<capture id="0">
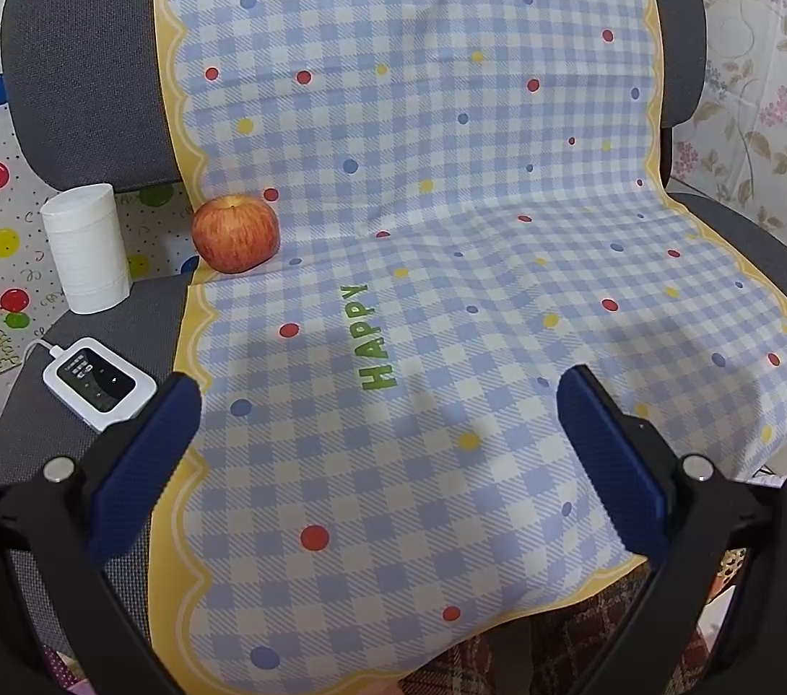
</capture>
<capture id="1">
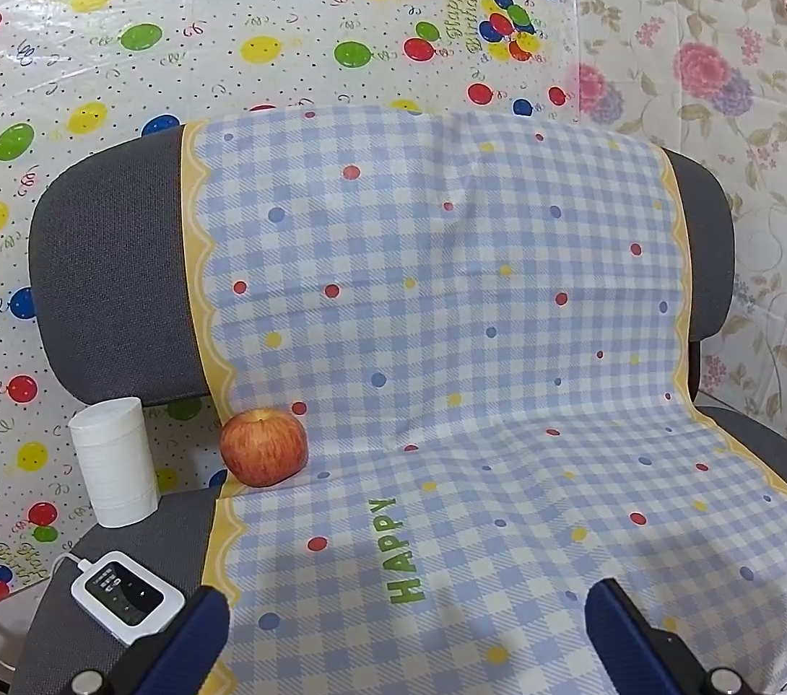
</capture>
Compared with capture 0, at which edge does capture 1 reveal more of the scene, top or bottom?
top

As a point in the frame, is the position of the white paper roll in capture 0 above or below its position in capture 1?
above

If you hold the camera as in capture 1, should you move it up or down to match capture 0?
down

